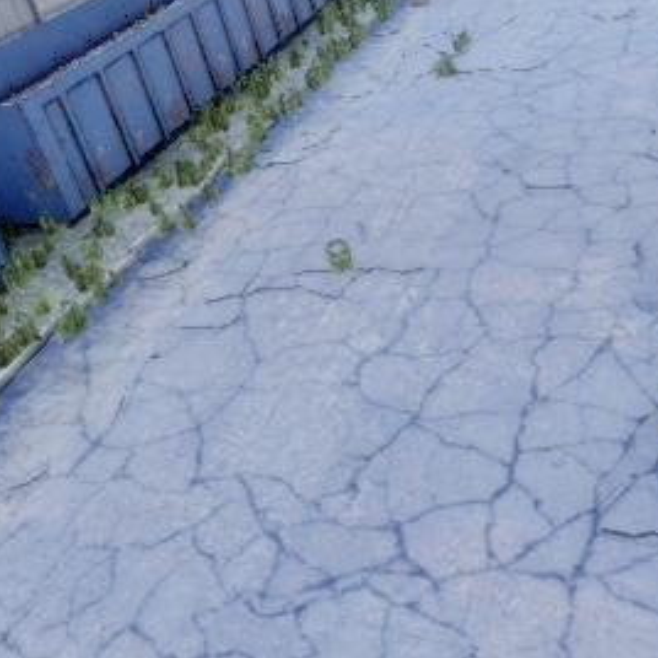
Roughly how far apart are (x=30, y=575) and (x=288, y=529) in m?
2.28

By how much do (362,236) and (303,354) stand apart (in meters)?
2.24

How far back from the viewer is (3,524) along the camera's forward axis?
7.79 meters

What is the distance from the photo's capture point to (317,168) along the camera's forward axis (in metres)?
12.1

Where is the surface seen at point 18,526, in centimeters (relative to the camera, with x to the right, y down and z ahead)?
(-287, 173, 772)

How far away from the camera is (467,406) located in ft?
24.3

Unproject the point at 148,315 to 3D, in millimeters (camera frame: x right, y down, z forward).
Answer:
(-2277, -226, 10000)

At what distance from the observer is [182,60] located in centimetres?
1455

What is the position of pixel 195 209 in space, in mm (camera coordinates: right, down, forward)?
(-2096, -1888, 12081)

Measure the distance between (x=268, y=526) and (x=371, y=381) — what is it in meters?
1.75

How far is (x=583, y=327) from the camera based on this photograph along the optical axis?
7779mm

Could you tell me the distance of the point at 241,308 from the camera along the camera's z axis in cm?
958

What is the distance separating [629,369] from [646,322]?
650mm

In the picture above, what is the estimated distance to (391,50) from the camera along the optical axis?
15.8 metres

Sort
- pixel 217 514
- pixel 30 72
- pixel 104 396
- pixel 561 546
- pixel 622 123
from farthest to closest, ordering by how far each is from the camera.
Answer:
pixel 30 72, pixel 622 123, pixel 104 396, pixel 217 514, pixel 561 546

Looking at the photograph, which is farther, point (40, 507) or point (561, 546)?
point (40, 507)

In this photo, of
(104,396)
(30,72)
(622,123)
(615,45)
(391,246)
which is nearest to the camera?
(104,396)

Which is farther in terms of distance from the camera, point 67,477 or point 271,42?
point 271,42

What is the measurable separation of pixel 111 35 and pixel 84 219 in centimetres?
795

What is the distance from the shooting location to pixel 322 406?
7.89 meters

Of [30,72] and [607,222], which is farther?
[30,72]

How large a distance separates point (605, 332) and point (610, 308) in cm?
37

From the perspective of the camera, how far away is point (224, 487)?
24.3 ft
